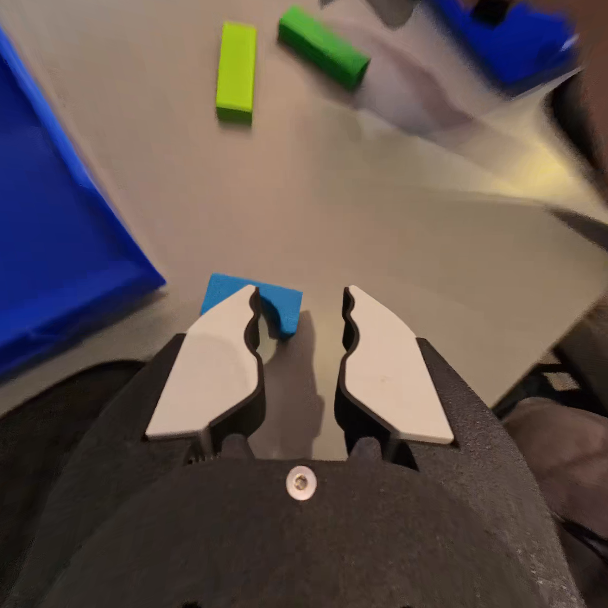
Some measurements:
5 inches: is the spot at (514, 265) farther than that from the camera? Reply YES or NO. YES
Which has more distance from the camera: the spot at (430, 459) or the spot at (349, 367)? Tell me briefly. The spot at (349, 367) is further away.
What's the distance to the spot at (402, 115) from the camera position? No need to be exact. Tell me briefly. Estimated at 10 inches.
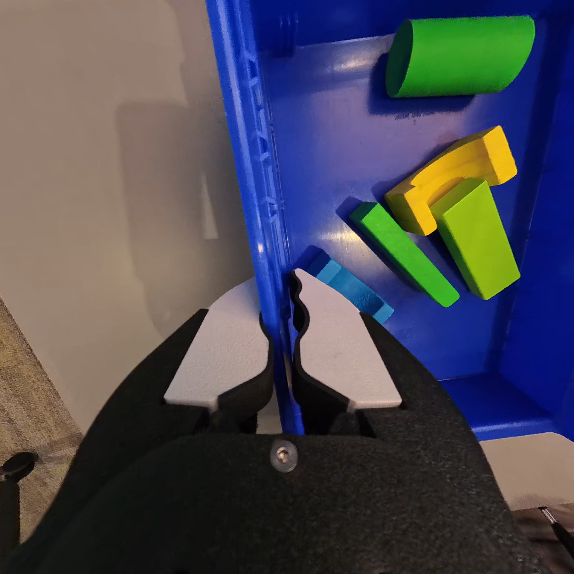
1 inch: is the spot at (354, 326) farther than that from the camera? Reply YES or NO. YES
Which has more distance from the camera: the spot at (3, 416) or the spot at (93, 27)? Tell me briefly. The spot at (3, 416) is further away.
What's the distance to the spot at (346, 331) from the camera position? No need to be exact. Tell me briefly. Estimated at 3 inches.
